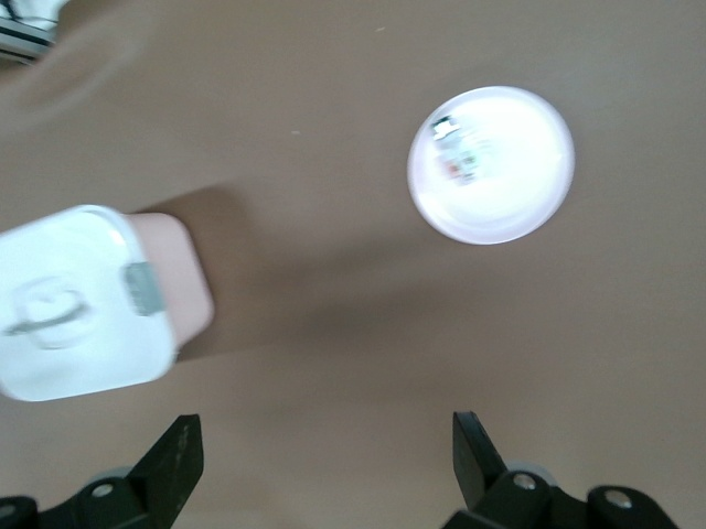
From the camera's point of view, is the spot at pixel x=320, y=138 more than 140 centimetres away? Nope
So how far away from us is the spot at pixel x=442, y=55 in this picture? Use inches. Depth: 20.0 inches.
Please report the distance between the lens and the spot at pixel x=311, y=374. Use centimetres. I'd estimate 65.6 centimetres.
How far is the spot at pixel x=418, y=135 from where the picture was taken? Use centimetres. Its depth is about 52.3 centimetres.
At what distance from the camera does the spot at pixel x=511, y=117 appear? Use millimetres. Close to 500 millimetres.
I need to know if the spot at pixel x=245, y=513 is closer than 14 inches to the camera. Nope
